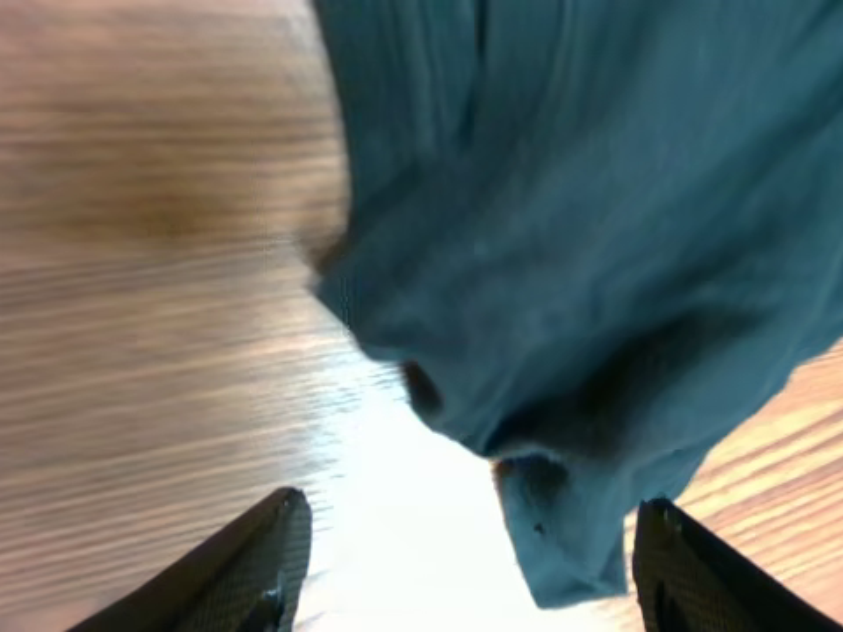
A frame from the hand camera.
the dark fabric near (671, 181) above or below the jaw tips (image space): above
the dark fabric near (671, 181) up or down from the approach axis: up
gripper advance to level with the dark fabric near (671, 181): 88 millimetres
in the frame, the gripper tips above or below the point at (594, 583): above
